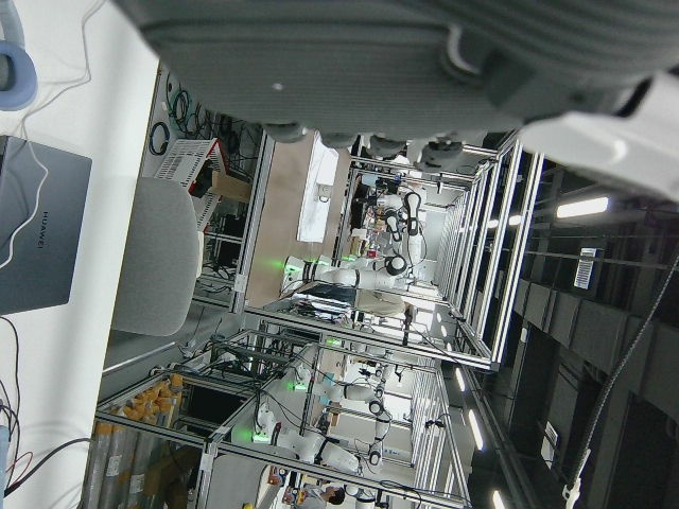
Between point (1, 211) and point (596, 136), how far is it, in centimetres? 98.8 cm
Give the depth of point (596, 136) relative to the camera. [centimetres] 10.3 cm
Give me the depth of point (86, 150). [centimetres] 96.3 cm
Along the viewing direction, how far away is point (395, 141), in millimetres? 185 mm
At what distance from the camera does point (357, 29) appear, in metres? 0.087 m
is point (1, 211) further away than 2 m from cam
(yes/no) No
